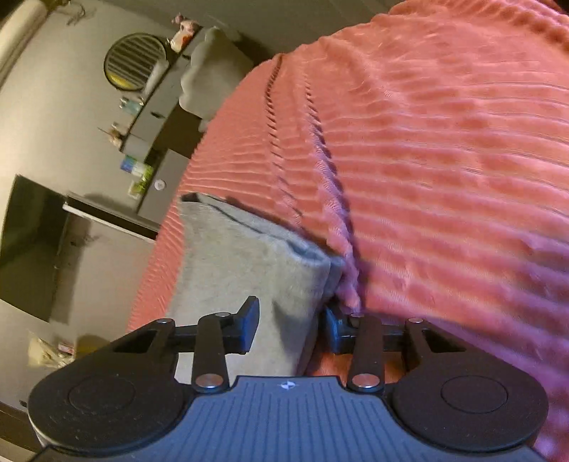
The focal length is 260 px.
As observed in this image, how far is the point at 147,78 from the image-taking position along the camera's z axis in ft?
4.859

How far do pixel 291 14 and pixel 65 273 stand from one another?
2317 millimetres

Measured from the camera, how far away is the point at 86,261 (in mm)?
1645

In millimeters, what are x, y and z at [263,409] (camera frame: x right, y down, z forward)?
(-5, 36, 51)

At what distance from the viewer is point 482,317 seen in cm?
8.9

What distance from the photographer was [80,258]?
1610 mm

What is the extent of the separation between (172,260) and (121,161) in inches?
62.81

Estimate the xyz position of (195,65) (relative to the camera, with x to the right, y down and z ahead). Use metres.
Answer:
(-0.463, -0.899, 1.080)

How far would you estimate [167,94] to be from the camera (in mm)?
1293

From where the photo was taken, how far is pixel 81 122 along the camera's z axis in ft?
4.323

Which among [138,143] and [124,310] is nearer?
[138,143]

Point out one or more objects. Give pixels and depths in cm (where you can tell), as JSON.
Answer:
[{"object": "bedspread", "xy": [445, 160]}, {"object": "floor", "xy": [89, 267], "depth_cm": 166.2}, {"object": "pants", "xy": [242, 263]}]

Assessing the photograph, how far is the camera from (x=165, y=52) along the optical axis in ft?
4.275

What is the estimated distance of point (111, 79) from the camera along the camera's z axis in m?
1.340

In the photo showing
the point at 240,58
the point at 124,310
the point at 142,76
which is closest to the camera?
the point at 240,58

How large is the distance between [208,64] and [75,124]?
109.3cm

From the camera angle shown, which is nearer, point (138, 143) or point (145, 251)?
point (138, 143)

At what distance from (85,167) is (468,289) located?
2.069 meters
